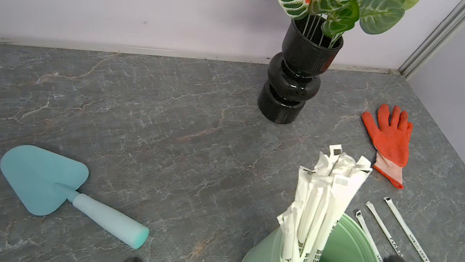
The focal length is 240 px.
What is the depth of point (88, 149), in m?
0.361
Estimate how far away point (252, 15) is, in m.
0.527
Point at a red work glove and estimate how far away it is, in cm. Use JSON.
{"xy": [391, 136], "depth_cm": 57.3}
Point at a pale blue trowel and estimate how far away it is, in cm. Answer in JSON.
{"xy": [45, 178], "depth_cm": 31.6}
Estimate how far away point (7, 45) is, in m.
0.408
